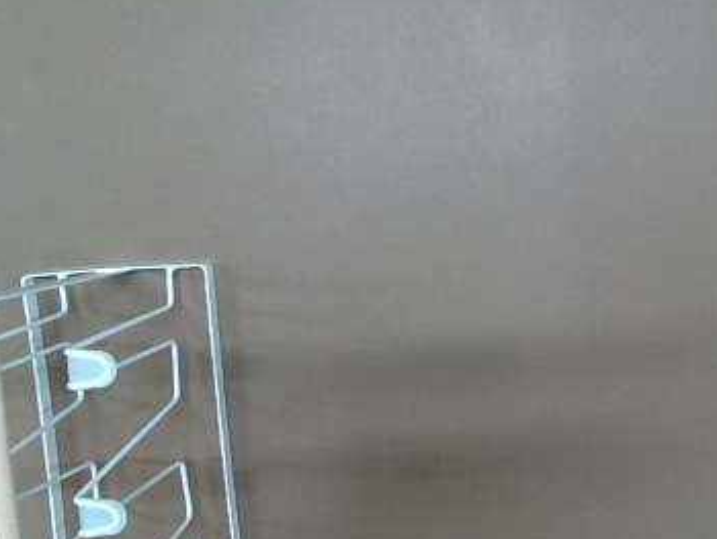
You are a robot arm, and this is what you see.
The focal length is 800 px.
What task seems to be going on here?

It isn't clear, as no object is being visibly handled.

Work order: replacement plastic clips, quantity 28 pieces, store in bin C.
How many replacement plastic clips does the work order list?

28 pieces

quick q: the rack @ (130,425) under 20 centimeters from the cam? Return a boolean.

false

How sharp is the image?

Slightly soft and grainy

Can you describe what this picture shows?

A metal wire rack with pale plastic clips stands at the lower left against a plain brownish-grey surface.

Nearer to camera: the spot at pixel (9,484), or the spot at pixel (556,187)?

spot at pixel (9,484)

